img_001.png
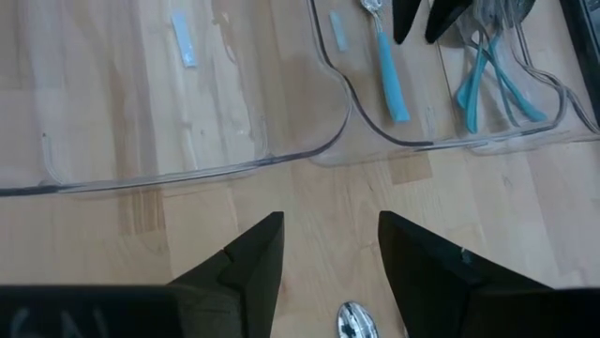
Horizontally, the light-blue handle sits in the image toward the right.
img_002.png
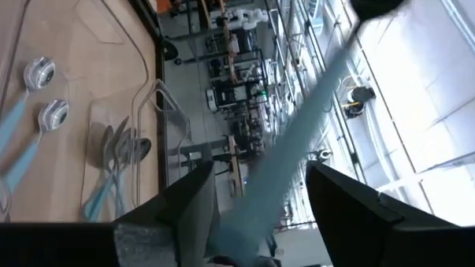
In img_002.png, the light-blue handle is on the left.
